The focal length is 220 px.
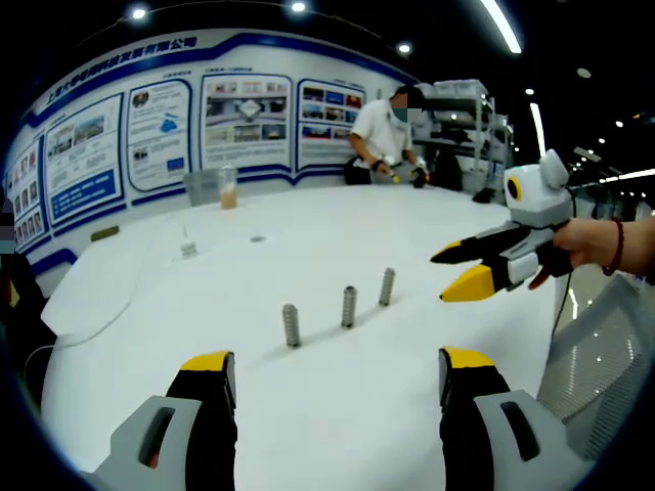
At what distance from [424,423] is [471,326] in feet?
0.541

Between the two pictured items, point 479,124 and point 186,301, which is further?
point 479,124

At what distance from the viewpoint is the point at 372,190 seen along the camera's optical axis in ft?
3.964

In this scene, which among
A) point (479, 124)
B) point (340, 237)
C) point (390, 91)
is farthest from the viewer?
point (390, 91)

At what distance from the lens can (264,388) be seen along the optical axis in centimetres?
17.6

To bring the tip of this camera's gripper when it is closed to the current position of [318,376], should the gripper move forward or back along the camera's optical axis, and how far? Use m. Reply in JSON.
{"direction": "forward", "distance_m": 0.078}

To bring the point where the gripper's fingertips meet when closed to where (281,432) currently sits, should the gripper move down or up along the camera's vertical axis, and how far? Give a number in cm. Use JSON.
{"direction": "down", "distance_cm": 9.8}

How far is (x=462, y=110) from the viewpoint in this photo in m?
1.991

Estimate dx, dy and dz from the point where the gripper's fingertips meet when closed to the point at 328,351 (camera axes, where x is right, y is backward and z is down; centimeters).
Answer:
(-0.9, -11.1, 5.5)

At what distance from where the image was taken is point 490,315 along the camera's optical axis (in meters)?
0.262

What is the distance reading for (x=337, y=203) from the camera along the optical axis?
0.882 m

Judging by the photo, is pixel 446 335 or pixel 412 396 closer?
pixel 412 396

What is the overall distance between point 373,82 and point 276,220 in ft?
9.350

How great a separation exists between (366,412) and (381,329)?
0.116 meters

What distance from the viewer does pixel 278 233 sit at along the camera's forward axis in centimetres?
54.8

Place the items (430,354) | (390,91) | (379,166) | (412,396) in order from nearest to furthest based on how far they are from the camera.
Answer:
(412,396)
(430,354)
(379,166)
(390,91)

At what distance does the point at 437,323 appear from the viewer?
0.854 feet

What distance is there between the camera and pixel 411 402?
161 millimetres

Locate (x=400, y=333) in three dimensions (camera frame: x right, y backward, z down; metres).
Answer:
(0.085, -0.249, 0.105)

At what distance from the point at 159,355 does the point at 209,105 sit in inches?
85.72

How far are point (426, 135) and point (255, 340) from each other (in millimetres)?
2797

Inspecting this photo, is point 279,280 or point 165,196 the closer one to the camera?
point 279,280

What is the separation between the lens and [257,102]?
1.707 m

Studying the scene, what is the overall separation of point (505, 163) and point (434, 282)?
3.463 meters

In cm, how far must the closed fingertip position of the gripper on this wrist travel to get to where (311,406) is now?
10.0

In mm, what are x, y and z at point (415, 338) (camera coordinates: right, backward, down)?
(102, -240, 109)

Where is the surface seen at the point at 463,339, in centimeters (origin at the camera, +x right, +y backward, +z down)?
(17.0, -22.9, 11.6)
